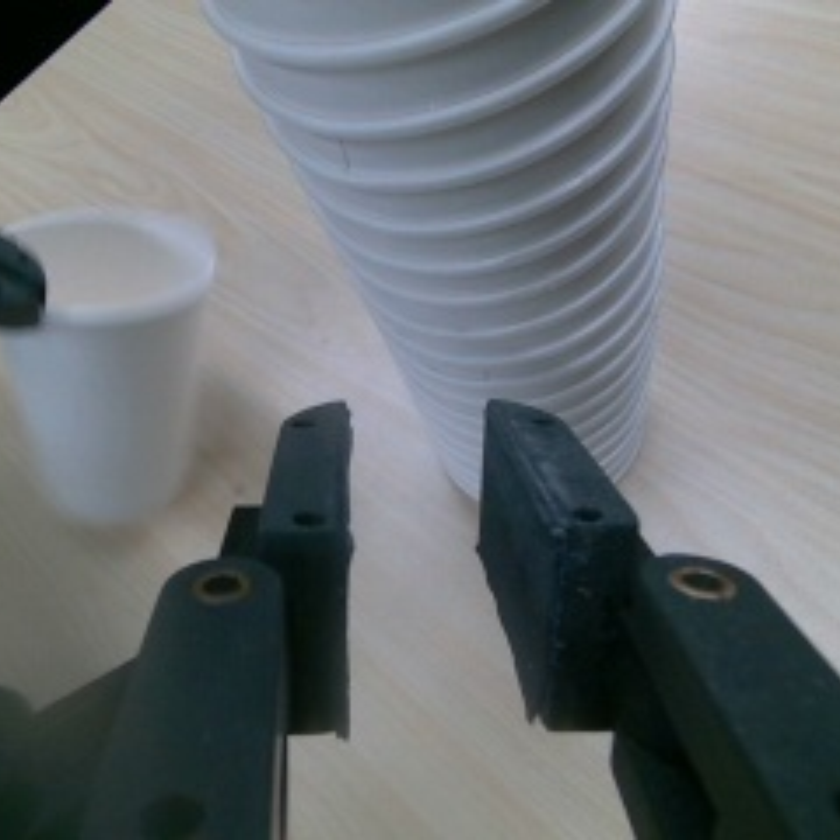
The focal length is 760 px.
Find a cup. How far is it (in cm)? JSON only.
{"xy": [99, 365], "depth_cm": 27.3}
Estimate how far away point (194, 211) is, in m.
0.46
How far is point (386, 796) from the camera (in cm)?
27.7
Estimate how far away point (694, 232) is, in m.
0.35
